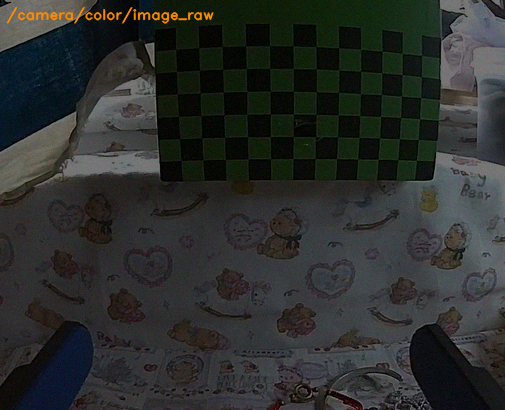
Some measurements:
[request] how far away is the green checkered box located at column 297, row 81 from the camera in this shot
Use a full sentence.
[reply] In camera coordinates, the green checkered box located at column 297, row 81 has a depth of 8.0 inches.
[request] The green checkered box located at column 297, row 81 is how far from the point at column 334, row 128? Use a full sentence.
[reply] Going straight from the point at column 334, row 128 to the green checkered box located at column 297, row 81 covers 1.4 inches.
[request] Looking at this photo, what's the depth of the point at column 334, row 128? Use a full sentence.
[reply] In camera coordinates, the point at column 334, row 128 has a depth of 8.3 inches.
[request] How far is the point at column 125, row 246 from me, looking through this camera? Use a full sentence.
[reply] The estimated depth of the point at column 125, row 246 from the camera is 10.1 inches.
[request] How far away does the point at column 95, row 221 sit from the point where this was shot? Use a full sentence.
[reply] The point at column 95, row 221 has a depth from the camera of 9.9 inches.
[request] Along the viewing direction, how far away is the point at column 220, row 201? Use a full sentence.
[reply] Measured from the camera, the point at column 220, row 201 is 9.7 inches away.
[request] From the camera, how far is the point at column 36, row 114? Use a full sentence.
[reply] Measured from the camera, the point at column 36, row 114 is 8.8 inches away.
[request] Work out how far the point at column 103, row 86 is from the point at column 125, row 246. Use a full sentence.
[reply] Measured in 3D, the distance from the point at column 103, row 86 to the point at column 125, row 246 is 4.5 inches.
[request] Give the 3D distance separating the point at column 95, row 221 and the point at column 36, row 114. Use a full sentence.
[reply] The point at column 36, row 114 lies at a distance from the point at column 95, row 221 of about 3.5 inches.
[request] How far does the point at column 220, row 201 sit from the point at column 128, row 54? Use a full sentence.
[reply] The real-world distance between the point at column 128, row 54 and the point at column 220, row 201 is approximately 4.4 inches.
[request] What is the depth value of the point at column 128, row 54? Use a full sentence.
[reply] In this image, the depth of the point at column 128, row 54 is roughly 7.8 inches.
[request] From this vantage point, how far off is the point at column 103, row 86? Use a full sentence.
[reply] In camera coordinates, the point at column 103, row 86 has a depth of 7.8 inches.
